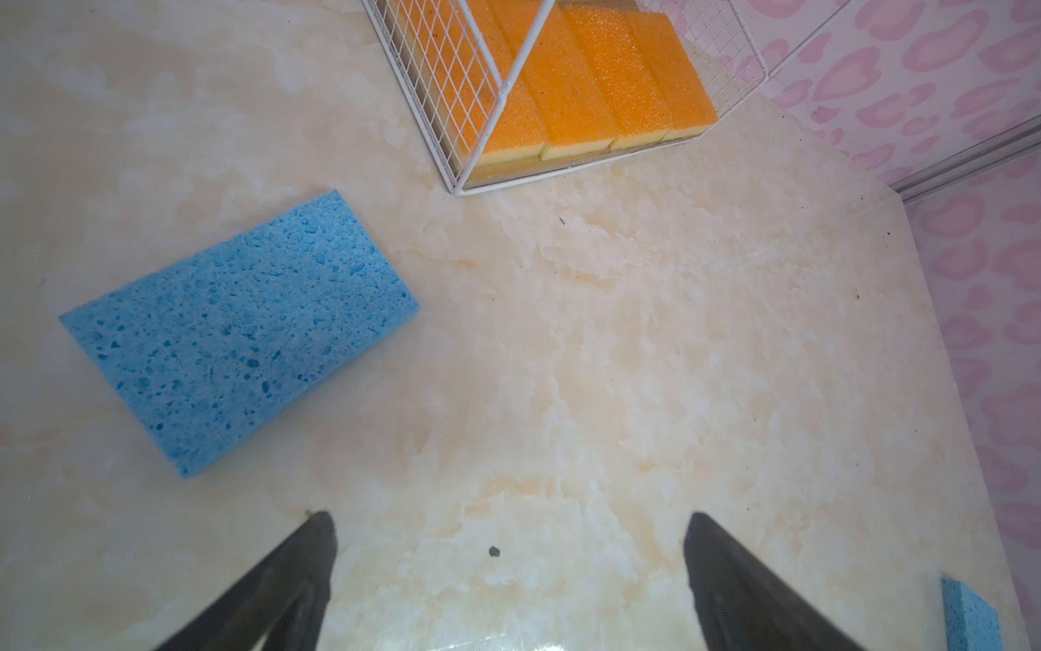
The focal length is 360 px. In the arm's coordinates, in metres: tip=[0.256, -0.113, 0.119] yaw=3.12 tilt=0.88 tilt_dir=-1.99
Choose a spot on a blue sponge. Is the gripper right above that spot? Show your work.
Blue sponge: at (214, 340)
Going straight down, the gripper lands at: (411, 496)
Offset right in the picture ≈ -0.094 m
Offset up in the picture ≈ 0.064 m
Picture right, in the arm's axes = (cos(yaw), sin(yaw)) = (cos(3.12), sin(3.12)) = (-1.000, 0.022)
Picture up, in the arm's axes = (-sin(yaw), cos(yaw)) = (-0.022, -1.000)
Move = offset right × picture right + offset up × picture up = -0.094 × (-1.000, 0.022) + 0.064 × (-0.022, -1.000) = (0.093, -0.066) m
New position = tip + move = (0.256, -0.113) + (0.093, -0.066) = (0.349, -0.179) m
Length of the move = √(0.093² + (-0.066)²) = 0.114 m
Lined up (within 0.02 m)? 0.114 ≥ 0.02, so no
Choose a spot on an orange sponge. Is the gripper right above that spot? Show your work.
Orange sponge: at (602, 30)
Going straight down, the gripper lands at: (411, 496)
Offset right in the picture ≈ 0.124 m
Offset up in the picture ≈ 0.342 m
Picture right, in the arm's axes = (cos(yaw), sin(yaw)) = (cos(3.12), sin(3.12)) = (-1.000, 0.022)
Picture up, in the arm's axes = (-sin(yaw), cos(yaw)) = (-0.022, -1.000)
Move = offset right × picture right + offset up × picture up = 0.124 × (-1.000, 0.022) + 0.342 × (-0.022, -1.000) = (-0.132, -0.339) m
New position = tip + move = (0.256, -0.113) + (-0.132, -0.339) = (0.124, -0.452) m
Length of the move = √((-0.132)² + (-0.339)²) = 0.364 m
Lined up (within 0.02 m)? 0.364 ≥ 0.02, so no
